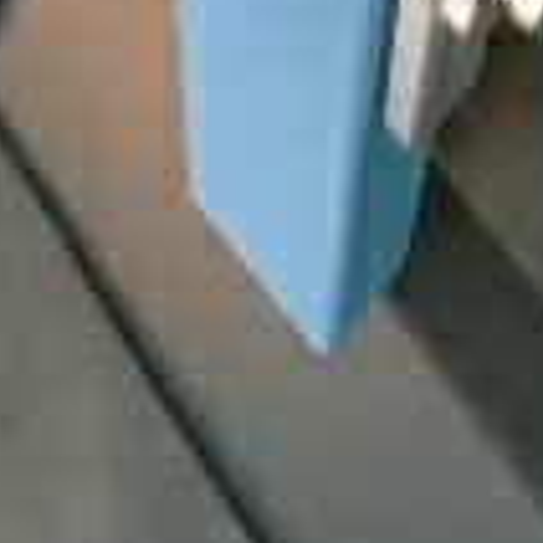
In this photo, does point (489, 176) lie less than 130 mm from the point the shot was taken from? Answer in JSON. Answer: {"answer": false}
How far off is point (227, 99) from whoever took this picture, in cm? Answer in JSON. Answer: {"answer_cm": 16.4}
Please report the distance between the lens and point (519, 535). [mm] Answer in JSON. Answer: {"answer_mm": 299}
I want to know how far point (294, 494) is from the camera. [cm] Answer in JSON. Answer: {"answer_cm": 34.8}
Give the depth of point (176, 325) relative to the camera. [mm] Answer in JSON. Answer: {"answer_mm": 366}
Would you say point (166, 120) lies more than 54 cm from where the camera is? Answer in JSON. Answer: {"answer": false}
